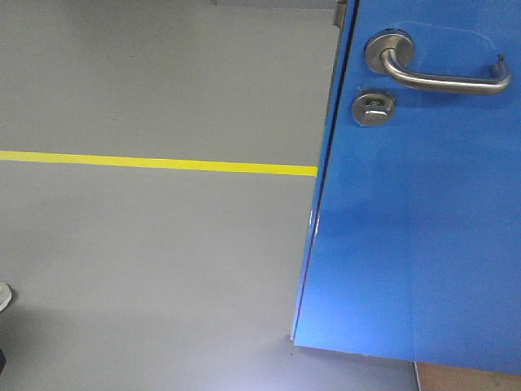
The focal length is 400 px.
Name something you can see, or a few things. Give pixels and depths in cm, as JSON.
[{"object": "white shoe", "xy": [6, 293], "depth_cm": 132.3}]
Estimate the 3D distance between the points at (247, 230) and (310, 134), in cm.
60.1
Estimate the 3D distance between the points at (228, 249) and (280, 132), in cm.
67.4
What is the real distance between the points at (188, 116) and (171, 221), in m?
0.619
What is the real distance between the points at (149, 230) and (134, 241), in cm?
6.7
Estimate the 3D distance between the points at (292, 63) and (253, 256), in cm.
125.1
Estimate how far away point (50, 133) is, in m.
1.932
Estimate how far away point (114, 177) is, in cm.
175.1
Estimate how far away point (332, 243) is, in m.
0.781
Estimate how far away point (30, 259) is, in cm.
147.4
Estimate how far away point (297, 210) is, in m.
1.588
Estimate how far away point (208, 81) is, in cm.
213.5
